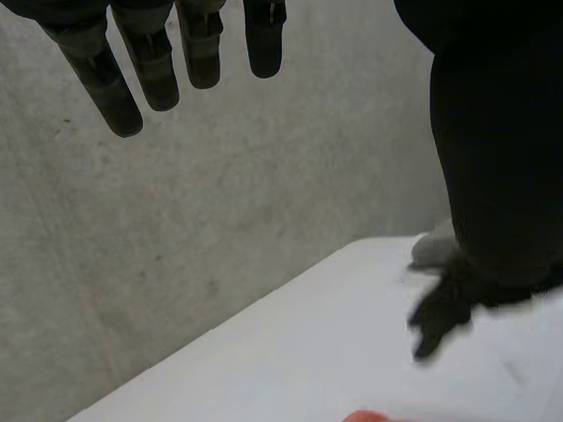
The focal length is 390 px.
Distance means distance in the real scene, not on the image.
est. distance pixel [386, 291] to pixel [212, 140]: 43.5 cm.
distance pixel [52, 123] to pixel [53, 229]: 16.3 cm.
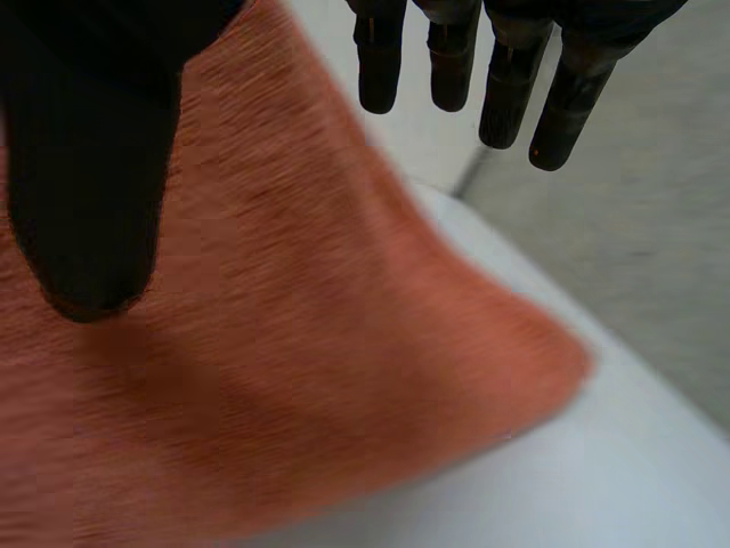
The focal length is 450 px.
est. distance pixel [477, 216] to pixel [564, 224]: 17.7 cm.
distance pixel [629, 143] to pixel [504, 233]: 22.2 cm.
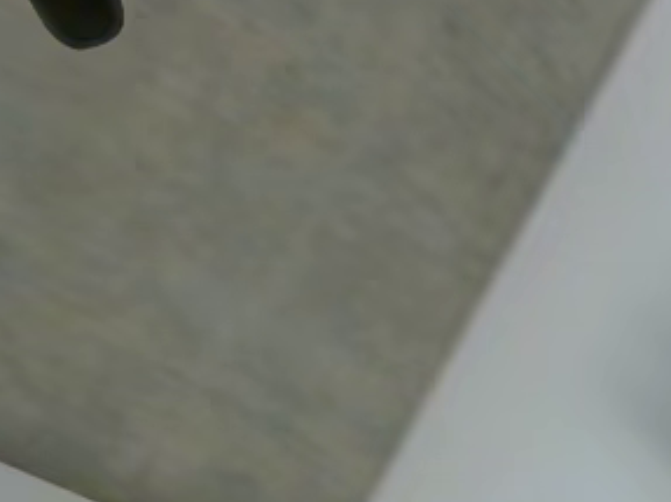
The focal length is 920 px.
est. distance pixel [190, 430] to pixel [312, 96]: 22.2 cm.
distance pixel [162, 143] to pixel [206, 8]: 8.3 cm.
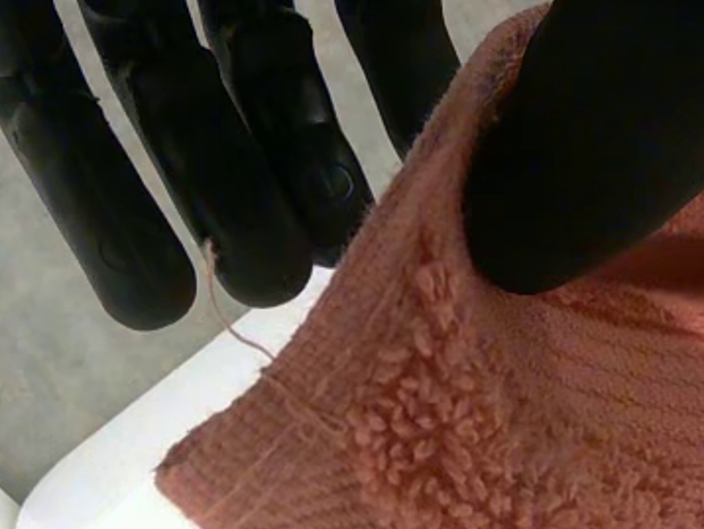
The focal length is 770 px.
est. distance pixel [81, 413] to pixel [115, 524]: 19.7 cm.
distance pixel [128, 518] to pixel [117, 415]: 19.6 cm.
